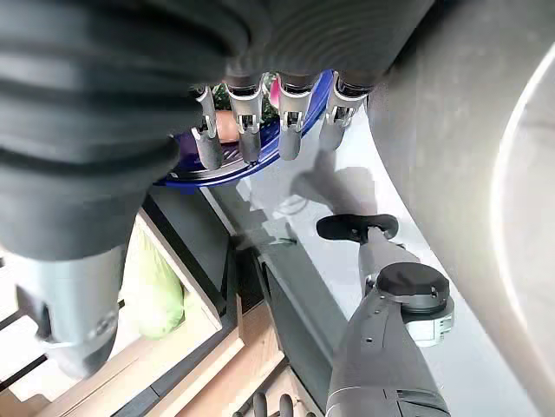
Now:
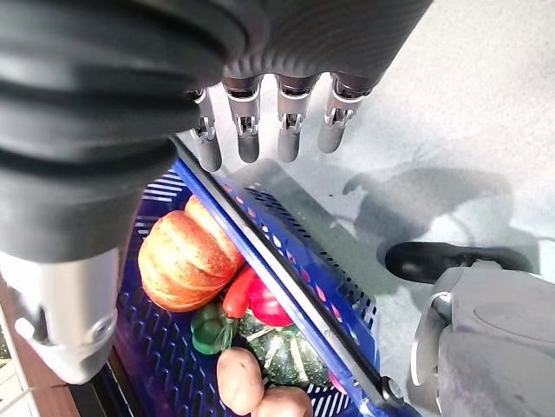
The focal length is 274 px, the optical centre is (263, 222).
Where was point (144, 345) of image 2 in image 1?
hidden
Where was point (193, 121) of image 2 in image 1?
on the gripper
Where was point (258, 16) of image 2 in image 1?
on the gripper
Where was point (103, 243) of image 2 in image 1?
on the gripper
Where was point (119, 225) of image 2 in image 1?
on the gripper
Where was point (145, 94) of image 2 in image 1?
on the gripper
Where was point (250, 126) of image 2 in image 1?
on the gripper
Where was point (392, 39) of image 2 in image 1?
on the gripper
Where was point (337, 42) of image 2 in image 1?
on the gripper
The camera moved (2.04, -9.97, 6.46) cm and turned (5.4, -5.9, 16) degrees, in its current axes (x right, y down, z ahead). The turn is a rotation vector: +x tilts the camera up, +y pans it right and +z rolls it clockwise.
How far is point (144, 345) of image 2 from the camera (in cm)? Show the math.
In image 1: hidden, so can't triangulate
Depth: about 42.1 cm
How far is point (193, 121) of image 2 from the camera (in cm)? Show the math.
In image 1: it moves with the camera, so can't triangulate
Depth: about 6.3 cm
